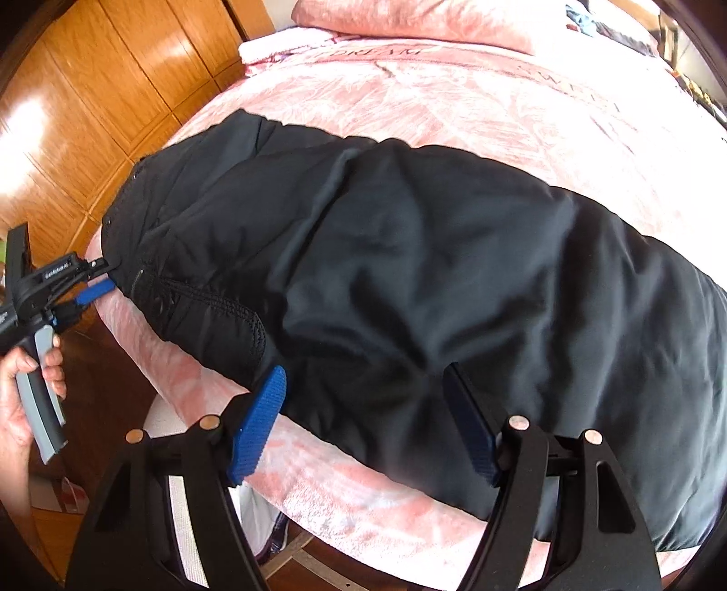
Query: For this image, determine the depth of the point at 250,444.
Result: 2.9 in
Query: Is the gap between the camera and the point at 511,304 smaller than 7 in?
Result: Yes
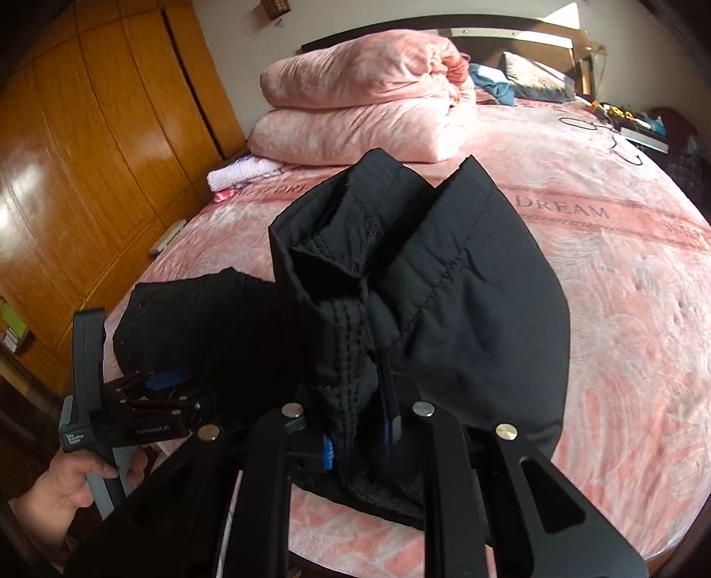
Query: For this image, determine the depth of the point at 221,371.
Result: 11.1 in
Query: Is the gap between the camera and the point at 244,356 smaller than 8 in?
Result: No
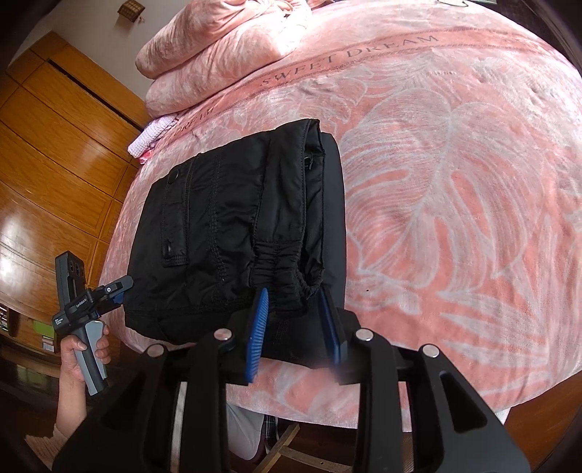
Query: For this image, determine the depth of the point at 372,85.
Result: 10.0 in
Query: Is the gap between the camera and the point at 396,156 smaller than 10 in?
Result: Yes
